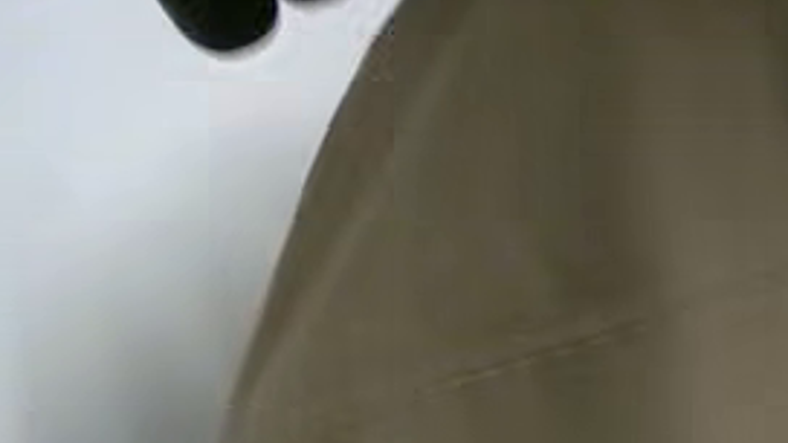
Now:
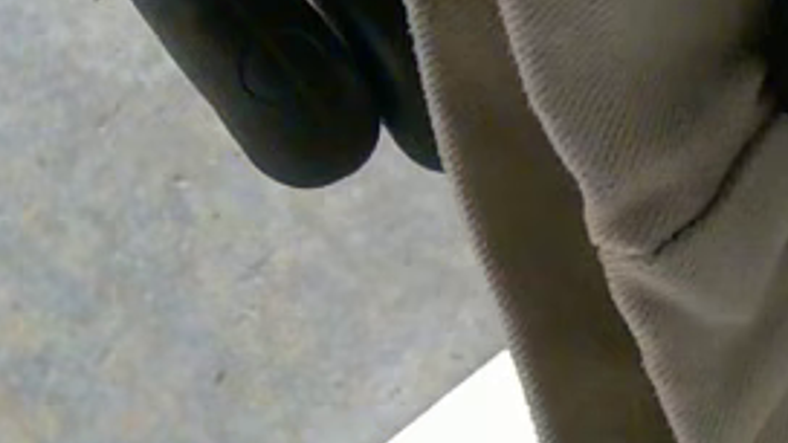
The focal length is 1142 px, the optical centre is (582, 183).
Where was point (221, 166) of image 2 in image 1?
out of view
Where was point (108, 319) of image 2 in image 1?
out of view
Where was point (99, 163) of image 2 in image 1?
out of view
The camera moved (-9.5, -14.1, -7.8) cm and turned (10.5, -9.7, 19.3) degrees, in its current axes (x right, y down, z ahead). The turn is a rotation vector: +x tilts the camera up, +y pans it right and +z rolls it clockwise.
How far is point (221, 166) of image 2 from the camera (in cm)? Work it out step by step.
Same point in image 1: out of view, so can't triangulate
Depth by eye ≈ 65.3 cm
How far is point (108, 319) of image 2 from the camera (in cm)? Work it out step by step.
Same point in image 1: out of view, so can't triangulate
Depth by eye ≈ 63.9 cm
